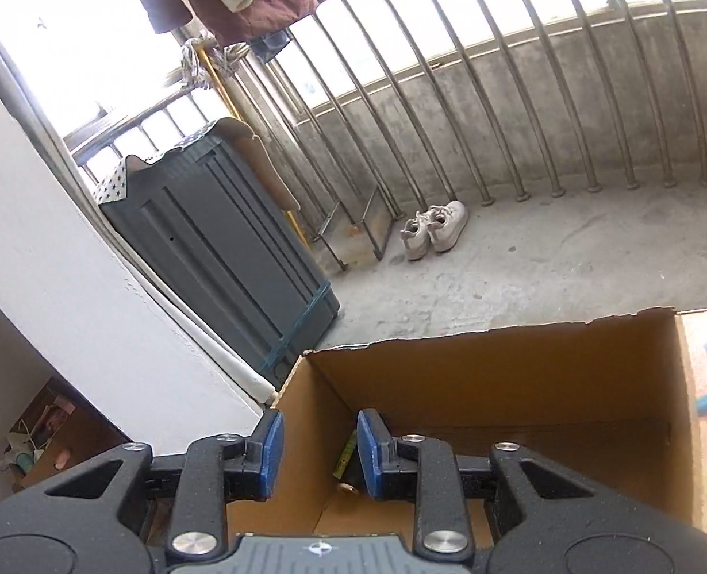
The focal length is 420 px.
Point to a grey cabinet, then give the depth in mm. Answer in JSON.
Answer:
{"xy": [221, 246], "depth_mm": 1155}

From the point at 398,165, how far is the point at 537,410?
5.119 feet

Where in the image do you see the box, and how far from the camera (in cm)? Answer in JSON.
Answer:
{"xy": [497, 379], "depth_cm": 30.5}

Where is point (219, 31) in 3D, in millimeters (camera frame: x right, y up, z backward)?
(-333, 675, -933)

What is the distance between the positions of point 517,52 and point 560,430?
1.303 m

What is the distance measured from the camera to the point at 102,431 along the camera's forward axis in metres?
0.949

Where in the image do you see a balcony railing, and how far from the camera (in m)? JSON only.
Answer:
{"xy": [497, 97], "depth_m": 1.332}

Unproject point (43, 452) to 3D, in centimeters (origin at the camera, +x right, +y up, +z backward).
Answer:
(-79.2, -41.9, -82.0)

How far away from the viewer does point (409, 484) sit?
0.281 ft

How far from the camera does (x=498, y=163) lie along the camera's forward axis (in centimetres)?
151.8

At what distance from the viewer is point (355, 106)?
165.1cm

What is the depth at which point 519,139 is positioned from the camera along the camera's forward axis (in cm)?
140.2

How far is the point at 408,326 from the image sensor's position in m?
1.306

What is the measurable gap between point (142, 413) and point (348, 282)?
97.9cm

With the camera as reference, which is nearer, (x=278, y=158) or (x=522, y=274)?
(x=522, y=274)

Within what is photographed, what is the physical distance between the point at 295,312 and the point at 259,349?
0.178 meters

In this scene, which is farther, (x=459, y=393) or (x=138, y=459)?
(x=459, y=393)

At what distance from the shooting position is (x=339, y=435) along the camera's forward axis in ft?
1.315

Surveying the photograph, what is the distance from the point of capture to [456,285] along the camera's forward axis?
1341 mm

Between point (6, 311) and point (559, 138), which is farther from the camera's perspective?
point (559, 138)
